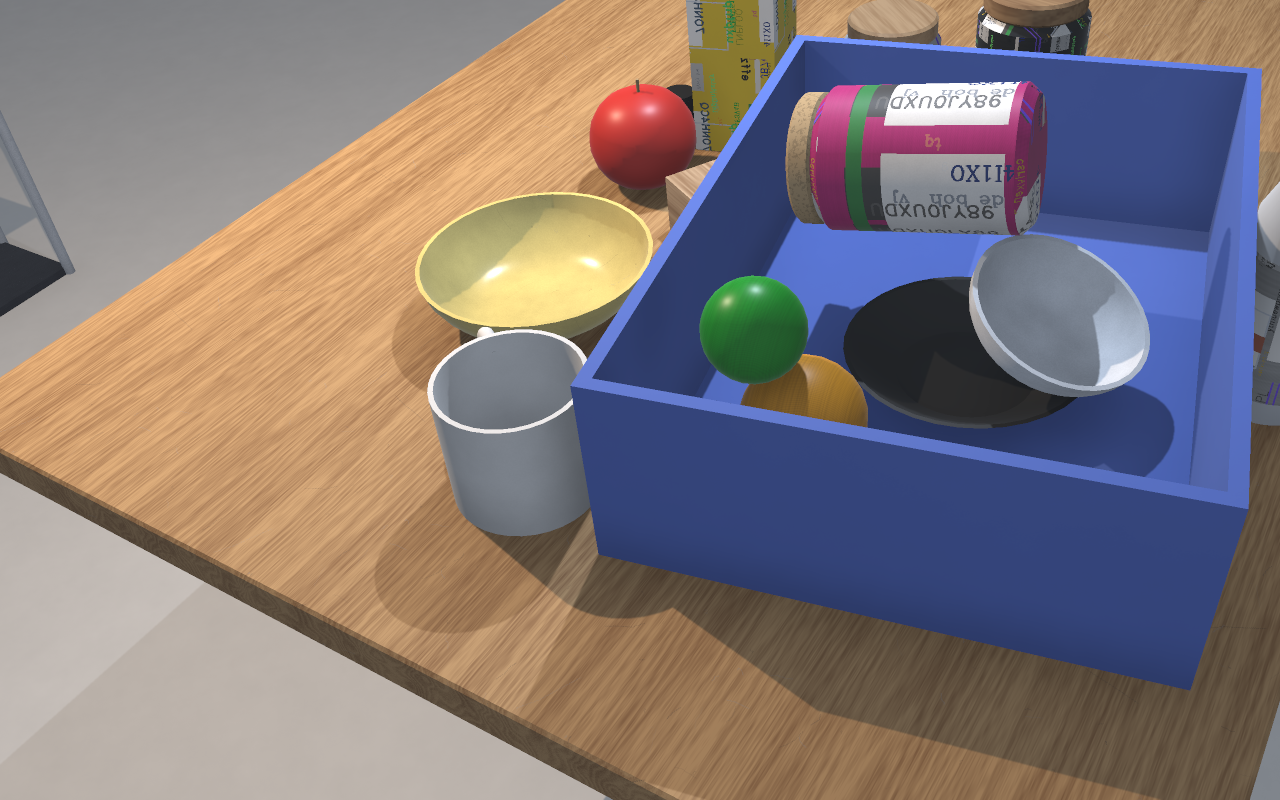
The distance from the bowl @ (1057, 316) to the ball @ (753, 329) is 22.1 cm.
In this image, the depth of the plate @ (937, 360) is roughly 76.0 cm.
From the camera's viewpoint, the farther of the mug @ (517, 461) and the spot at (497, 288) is the spot at (497, 288).
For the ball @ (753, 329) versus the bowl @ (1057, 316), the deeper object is the bowl.
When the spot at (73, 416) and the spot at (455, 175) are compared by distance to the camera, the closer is the spot at (73, 416).
